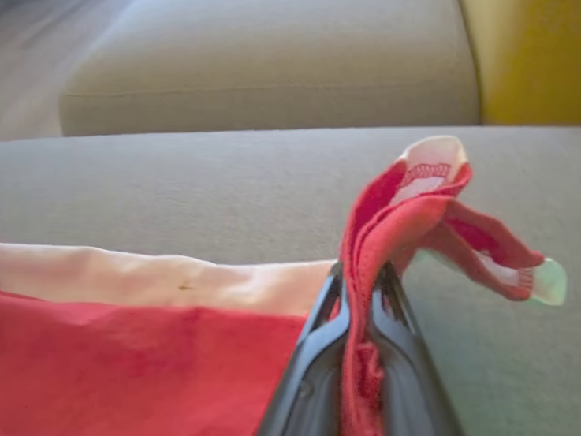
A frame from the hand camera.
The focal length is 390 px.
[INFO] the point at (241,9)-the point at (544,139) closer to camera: point at (544,139)
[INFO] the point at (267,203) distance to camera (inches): 10.5
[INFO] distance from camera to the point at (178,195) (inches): 11.4
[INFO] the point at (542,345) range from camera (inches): 6.4
